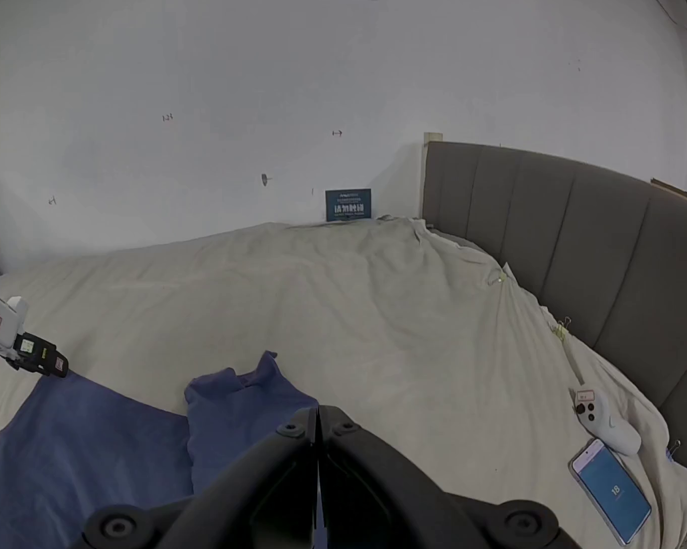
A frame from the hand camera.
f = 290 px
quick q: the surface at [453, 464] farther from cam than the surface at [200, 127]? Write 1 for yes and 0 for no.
0
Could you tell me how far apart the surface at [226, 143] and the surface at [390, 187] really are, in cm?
64.2 cm
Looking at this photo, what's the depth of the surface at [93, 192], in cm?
81.8 cm
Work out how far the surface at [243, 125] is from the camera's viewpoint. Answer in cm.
87.7 cm
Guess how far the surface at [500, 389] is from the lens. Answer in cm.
32.9 cm
